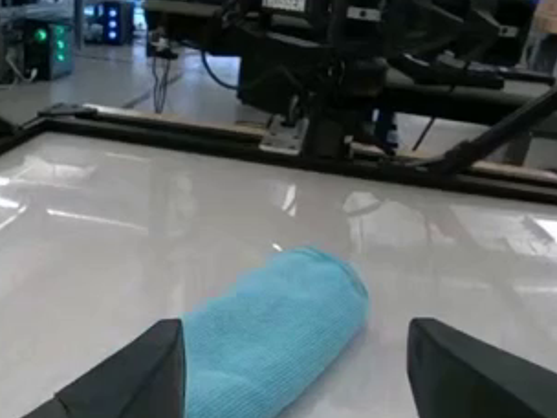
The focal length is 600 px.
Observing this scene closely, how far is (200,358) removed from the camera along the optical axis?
0.979 feet

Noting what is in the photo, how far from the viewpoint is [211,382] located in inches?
11.14

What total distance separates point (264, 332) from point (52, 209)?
0.30 meters

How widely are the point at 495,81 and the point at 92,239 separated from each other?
0.81m

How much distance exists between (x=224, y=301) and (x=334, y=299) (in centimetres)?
7.4

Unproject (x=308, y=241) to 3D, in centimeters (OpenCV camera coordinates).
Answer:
(2.6, 3.0, 53.9)

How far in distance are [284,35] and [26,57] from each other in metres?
3.45

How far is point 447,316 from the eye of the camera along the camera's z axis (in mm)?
449

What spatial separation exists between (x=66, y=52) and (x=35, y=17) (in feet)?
0.89

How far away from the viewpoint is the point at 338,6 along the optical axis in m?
0.58

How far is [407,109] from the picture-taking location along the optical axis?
1.07 meters

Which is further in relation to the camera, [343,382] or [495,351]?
[343,382]

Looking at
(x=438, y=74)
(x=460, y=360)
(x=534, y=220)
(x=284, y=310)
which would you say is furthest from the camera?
(x=438, y=74)

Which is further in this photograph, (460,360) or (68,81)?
(68,81)

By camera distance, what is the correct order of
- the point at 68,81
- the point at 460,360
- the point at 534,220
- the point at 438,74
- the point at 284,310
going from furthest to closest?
the point at 68,81, the point at 438,74, the point at 534,220, the point at 284,310, the point at 460,360

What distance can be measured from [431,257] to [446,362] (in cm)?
46.5

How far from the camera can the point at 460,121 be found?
1.06 meters

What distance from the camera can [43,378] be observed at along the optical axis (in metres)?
0.33

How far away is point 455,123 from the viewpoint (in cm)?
106.2

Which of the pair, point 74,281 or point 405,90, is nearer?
point 74,281

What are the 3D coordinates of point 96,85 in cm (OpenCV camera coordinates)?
(-114.1, -76.6, 369.0)

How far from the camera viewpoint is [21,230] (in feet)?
1.62

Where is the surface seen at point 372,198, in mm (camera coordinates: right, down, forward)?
(101, -10, 655)
